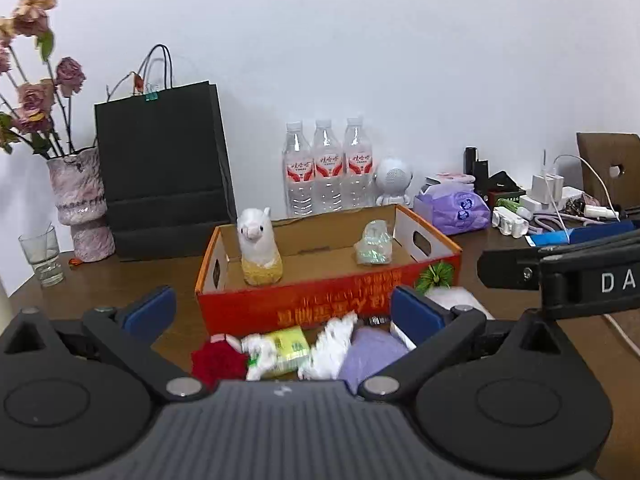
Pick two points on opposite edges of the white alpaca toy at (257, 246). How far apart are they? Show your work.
Physical span ≈ 5.2 cm
Edges: (239, 248), (276, 245)
Apparent span = √((276 − 239)² + (248 − 245)²) = 37 px
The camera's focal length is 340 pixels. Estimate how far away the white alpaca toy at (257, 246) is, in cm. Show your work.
Depth = focal length × physical span ÷ apparent span = 340 × 5.2 ÷ 37 = 47.8 cm
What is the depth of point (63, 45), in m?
0.605
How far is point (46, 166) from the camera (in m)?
0.681
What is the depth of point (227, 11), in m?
0.620
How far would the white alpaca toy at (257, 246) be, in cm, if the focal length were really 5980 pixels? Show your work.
Depth = focal length × physical span ÷ apparent span = 5980 × 5.2 ÷ 37 = 840.4 cm
